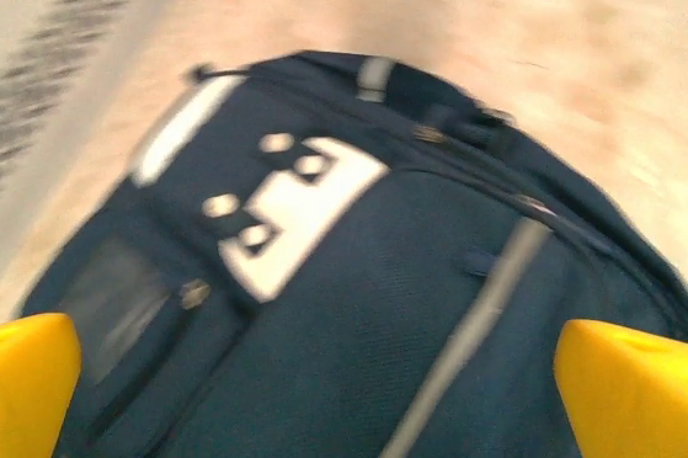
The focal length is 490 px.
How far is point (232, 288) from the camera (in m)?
0.300
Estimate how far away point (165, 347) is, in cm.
29.7
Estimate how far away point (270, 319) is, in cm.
27.4
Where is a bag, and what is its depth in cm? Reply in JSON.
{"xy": [335, 264], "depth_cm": 27.6}
